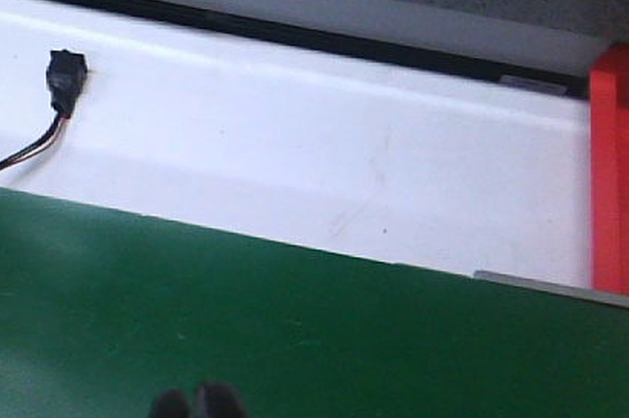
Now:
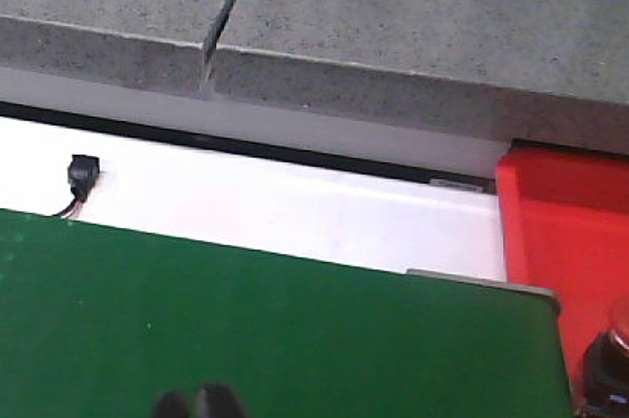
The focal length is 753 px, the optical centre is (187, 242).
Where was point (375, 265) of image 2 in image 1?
[425, 208]
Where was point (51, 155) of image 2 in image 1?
[24, 45]
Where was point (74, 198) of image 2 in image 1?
[56, 115]
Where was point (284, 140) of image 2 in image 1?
[319, 24]
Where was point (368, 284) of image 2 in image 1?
[426, 295]
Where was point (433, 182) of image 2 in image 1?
[504, 80]
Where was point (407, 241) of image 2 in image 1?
[467, 171]
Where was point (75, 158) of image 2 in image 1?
[55, 56]
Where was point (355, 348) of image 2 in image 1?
[405, 395]
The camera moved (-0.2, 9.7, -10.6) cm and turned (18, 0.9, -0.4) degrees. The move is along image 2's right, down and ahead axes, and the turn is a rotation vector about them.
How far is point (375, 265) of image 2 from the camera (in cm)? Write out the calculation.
Same point in image 1: (425, 208)
Lens distortion: small
Without the rotation = (425, 208) rotated by (-18, -0.9, 0.4) degrees = (420, 451)
Parallax in y = 451 - 265 = 186 px
Pixels from centre = 451 - 242 = 209 px
Depth = (focal length * move down - pixels from centre * move ahead) / parallax = (753 * 9.7 - 209 * (-10.6)) / 186 = (7304.1 - (-2215.4)) / 186 = 9519.5 / 186 = 51.2 cm
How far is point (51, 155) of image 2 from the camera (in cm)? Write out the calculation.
Same point in image 1: (24, 45)
Lens distortion: small
Without the rotation = (24, 45) rotated by (-18, -0.9, 0.4) degrees = (17, 285)
Parallax in y = 285 - 155 = 130 px
Pixels from centre = 285 - 242 = 43 px
Depth = (focal length * move down - pixels from centre * move ahead) / parallax = (753 * 9.7 - 43 * (-10.6)) / 130 = (7304.1 - (-455.8)) / 130 = 7759.9 / 130 = 59.7 cm
